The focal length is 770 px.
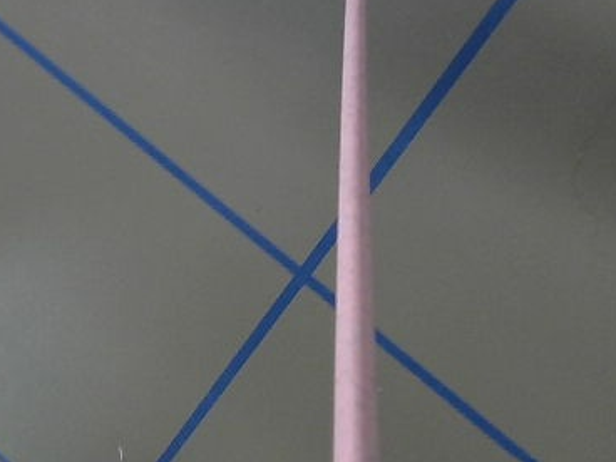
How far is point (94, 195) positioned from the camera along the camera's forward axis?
25.26 inches

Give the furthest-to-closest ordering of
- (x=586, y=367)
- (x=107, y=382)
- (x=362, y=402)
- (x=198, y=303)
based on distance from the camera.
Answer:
(x=107, y=382), (x=198, y=303), (x=586, y=367), (x=362, y=402)

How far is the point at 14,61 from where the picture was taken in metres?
0.629

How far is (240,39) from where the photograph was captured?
21.62 inches

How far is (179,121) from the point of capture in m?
0.589

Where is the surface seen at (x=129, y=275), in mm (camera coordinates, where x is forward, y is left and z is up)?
(655, 152, -38)

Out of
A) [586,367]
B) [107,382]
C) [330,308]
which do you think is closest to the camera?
[586,367]

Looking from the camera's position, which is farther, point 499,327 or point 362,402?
point 499,327

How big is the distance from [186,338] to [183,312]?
24mm

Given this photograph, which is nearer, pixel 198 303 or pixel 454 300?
pixel 454 300

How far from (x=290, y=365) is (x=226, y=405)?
0.254 feet

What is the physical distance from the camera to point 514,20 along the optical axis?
1.577 ft

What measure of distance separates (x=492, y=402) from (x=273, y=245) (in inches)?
7.74

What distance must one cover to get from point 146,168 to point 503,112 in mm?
280

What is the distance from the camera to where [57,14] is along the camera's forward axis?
0.598 meters

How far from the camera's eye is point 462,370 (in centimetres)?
57.1

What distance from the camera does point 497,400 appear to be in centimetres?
56.7

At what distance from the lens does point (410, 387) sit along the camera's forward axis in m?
0.588

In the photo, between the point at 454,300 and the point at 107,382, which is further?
the point at 107,382

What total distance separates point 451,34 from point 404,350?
0.233 metres

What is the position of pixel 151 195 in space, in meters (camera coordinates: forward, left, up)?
(0.620, 0.126, 0.029)

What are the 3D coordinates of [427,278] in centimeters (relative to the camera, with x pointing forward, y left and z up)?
(55.7, -8.5, -3.4)

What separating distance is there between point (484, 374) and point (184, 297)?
24.5 centimetres
